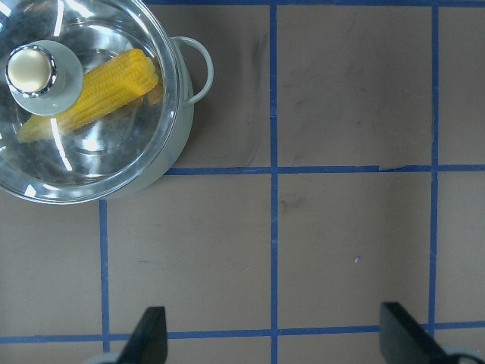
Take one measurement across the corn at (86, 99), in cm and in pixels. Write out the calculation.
Physical size ≈ 16.8 cm
Edge pixels: (18, 138), (152, 63)
Size in pixels = √((152 - 18)² + (138 - 63)²) = 154 px
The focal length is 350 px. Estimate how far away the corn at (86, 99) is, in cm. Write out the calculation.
Distance = focal length · physical size / size in pixels = 350 · 16.8 / 154 = 38.2 cm
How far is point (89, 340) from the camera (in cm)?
50.3
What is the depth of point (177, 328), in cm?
50.7
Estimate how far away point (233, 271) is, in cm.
50.6
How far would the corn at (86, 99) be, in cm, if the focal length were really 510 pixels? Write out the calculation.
Distance = focal length · physical size / size in pixels = 510 · 16.8 / 154 = 55.6 cm
